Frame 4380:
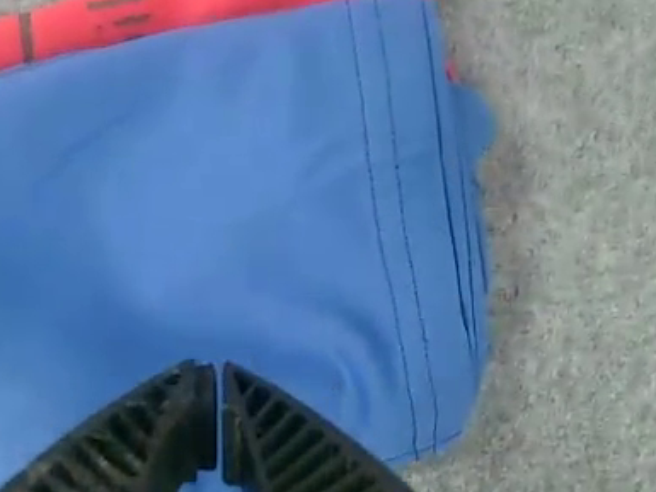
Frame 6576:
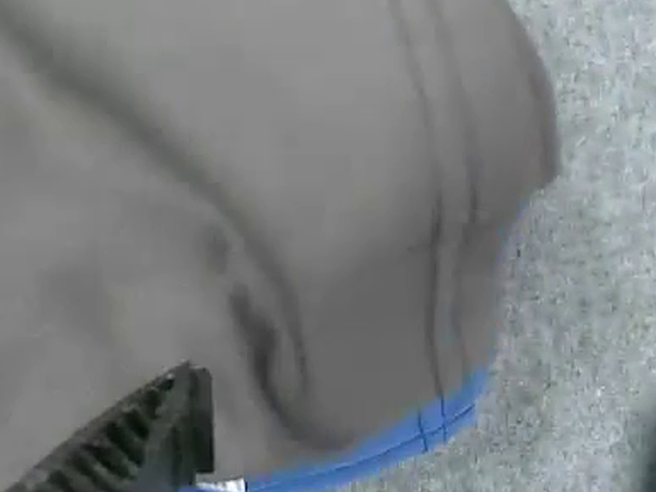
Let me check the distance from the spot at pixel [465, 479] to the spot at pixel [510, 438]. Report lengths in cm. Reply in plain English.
About 1.8 cm apart.
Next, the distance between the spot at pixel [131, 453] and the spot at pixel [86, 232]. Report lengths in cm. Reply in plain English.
It's about 6.8 cm.
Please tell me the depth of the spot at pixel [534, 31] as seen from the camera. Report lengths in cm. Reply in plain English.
Its depth is about 24.6 cm.
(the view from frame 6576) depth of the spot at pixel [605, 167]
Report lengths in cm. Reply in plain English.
It's about 24.6 cm away.
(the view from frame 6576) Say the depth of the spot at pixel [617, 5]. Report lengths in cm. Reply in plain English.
Close to 25.2 cm.
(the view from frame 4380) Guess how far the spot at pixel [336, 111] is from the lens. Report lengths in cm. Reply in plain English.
Approximately 21.0 cm.
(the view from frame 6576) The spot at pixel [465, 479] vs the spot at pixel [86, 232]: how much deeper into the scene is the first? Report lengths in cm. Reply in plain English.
6.7 cm, approximately.
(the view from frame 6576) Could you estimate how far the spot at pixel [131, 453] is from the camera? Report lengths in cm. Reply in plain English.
The depth is 10.9 cm.
